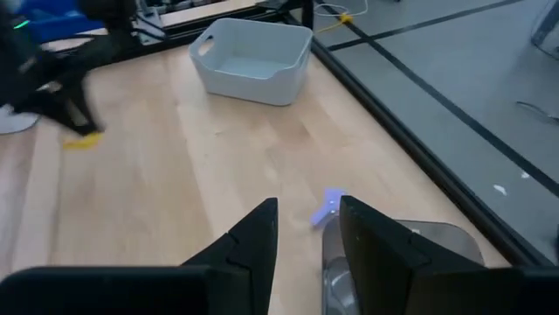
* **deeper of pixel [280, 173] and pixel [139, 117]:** pixel [139, 117]
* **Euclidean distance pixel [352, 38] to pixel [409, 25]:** 52.5cm
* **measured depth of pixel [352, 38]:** 225.3cm
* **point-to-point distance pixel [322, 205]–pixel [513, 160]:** 154.2cm
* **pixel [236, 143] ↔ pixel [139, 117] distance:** 19.2cm
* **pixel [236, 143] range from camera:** 45.0cm
